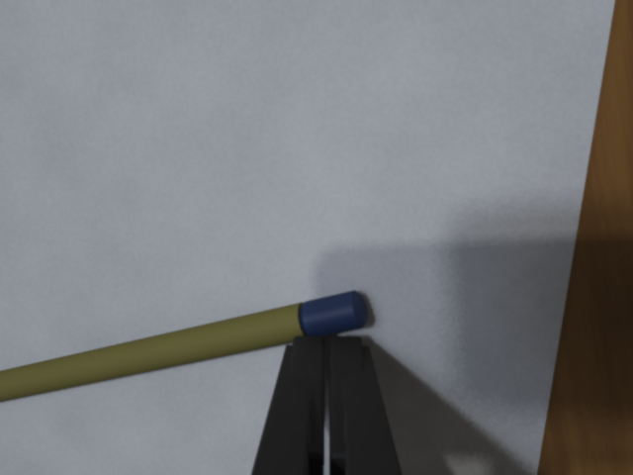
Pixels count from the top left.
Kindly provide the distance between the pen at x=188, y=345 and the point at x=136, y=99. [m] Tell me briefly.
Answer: approx 0.055 m
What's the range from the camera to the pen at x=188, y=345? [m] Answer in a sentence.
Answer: The pen at x=188, y=345 sits about 0.120 m away.
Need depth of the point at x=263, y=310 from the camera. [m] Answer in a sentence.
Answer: It's 0.122 m away.
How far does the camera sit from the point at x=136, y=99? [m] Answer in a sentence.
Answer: It's roughly 0.118 m from the lens.
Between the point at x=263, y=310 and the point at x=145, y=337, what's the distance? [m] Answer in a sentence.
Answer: It's about 0.029 m.
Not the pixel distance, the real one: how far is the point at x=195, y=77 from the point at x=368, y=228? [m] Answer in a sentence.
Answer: It comes to 0.047 m.
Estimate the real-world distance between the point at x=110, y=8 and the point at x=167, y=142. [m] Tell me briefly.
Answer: Approximately 0.030 m.
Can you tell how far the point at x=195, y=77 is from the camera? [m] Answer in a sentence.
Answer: The depth is 0.114 m.
